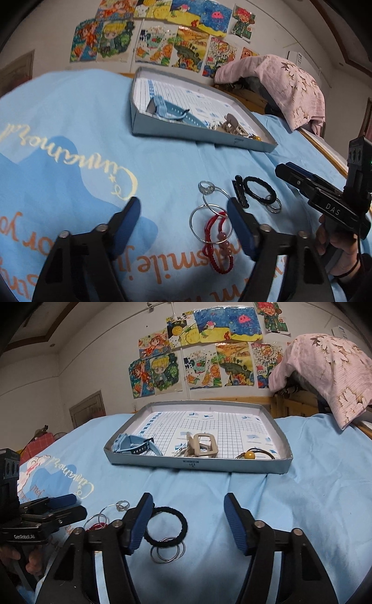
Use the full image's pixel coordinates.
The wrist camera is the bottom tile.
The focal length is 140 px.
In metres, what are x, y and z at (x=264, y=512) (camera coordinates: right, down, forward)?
(0.079, 0.055, 0.123)

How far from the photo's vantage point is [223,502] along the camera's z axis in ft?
0.561

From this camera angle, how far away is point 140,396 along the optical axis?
1.204 metres

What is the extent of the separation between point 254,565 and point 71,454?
0.397m

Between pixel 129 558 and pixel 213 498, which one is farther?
pixel 213 498

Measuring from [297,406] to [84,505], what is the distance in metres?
0.950

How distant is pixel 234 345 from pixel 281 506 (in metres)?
1.142

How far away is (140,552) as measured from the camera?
0.380 feet

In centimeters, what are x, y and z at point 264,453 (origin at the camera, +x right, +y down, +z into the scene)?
(14.5, -1.1, 24.1)

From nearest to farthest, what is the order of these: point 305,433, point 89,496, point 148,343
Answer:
point 89,496
point 305,433
point 148,343

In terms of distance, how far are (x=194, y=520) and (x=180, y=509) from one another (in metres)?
0.026

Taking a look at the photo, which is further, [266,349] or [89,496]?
[266,349]

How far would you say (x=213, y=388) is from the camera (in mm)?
1002

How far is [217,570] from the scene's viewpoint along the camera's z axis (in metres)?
0.088

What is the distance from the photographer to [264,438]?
0.917 feet

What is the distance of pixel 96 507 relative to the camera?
7.23 inches

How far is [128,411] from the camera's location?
132.4 cm
